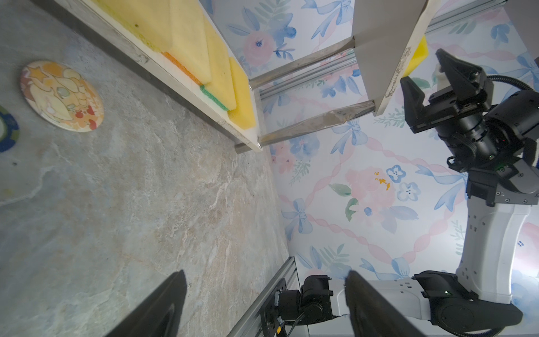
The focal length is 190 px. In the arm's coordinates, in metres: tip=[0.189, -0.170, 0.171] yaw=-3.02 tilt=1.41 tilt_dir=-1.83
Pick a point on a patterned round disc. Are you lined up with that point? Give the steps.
Patterned round disc: pixel (60, 95)
Where the gripper would land if it went straight down: (62, 304)
Offset right in the picture ≈ -0.086 m
Offset up in the picture ≈ 0.134 m
Picture right, in the arm's axes = (cos(yaw), sin(yaw)) = (cos(-3.02), sin(-3.02)) = (-0.993, -0.121)
Picture up, in the arm's axes = (-sin(yaw), cos(yaw)) = (0.121, -0.993)
Move = offset right × picture right + offset up × picture up = -0.086 × (-0.993, -0.121) + 0.134 × (0.121, -0.993) = (0.102, -0.123) m
Goal = tip + move = (0.189, -0.170) + (0.102, -0.123) = (0.291, -0.293) m
Distance to move = √(0.102² + (-0.123)²) = 0.160 m
Lined up (within 0.02 m)? 0.160 ≥ 0.02, so no
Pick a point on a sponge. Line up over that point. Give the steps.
Sponge: pixel (242, 115)
Where the gripper would land if it went straight down: (62, 304)
Offset right in the picture ≈ 0.072 m
Offset up in the picture ≈ 0.272 m
Picture right, in the arm's axes = (cos(yaw), sin(yaw)) = (cos(-3.02), sin(-3.02)) = (-0.993, -0.121)
Picture up, in the arm's axes = (-sin(yaw), cos(yaw)) = (0.121, -0.993)
Move = offset right × picture right + offset up × picture up = 0.072 × (-0.993, -0.121) + 0.272 × (0.121, -0.993) = (-0.039, -0.279) m
Goal = tip + move = (0.189, -0.170) + (-0.039, -0.279) = (0.150, -0.449) m
Distance to move = √((-0.039)² + (-0.279)²) = 0.282 m
Lined up to begin with (within 0.02 m)? 0.282 ≥ 0.02, so no
